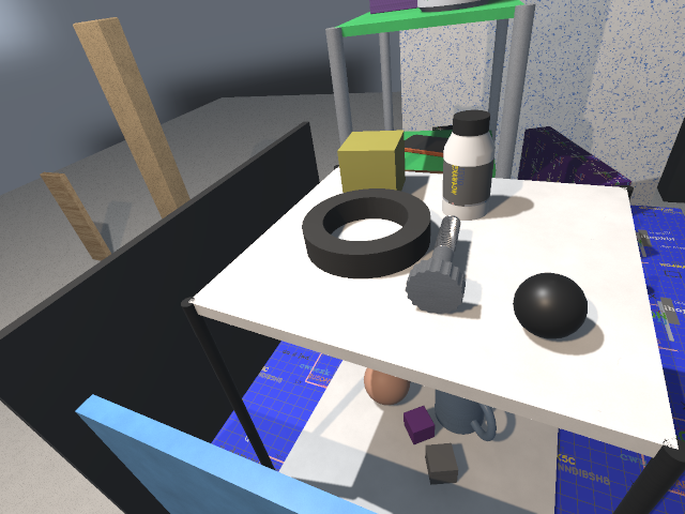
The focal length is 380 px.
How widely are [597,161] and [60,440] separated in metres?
1.029

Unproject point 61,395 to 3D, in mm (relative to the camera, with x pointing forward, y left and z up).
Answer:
(576, 427, -211)

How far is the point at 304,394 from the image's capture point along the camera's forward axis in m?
0.598

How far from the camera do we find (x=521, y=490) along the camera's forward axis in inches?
17.38

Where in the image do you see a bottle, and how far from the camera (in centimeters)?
(468,166), 32.4 centimeters

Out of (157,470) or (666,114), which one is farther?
(666,114)

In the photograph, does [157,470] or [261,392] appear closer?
[157,470]

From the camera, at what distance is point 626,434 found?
0.602 ft

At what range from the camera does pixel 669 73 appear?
3.027 ft

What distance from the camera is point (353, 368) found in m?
0.611

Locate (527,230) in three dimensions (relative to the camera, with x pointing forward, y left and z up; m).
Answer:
(0.330, -0.161, 0.023)

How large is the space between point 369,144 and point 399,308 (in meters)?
0.191

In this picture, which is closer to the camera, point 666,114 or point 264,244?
point 264,244

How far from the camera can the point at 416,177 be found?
0.444 m

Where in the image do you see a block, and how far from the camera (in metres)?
[373,161], 0.377 metres

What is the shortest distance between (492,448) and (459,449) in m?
0.042

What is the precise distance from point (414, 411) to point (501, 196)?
301 mm

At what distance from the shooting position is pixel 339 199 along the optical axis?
0.369 m

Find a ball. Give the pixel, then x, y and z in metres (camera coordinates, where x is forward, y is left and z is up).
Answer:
(550, 305), at (0.212, -0.117, -0.027)

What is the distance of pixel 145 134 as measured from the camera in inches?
57.41
